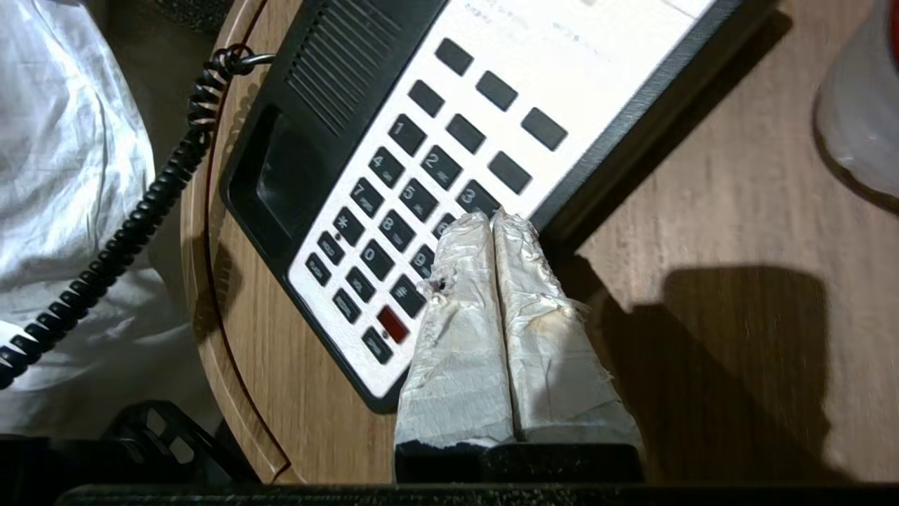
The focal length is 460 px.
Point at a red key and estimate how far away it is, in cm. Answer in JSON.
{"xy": [395, 327], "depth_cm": 18.2}
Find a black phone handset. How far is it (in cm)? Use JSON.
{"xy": [232, 62], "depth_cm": 26.4}
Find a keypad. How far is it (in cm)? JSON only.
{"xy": [395, 227], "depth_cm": 17.9}
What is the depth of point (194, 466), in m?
0.423
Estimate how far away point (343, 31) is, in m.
0.189
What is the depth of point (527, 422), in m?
0.071
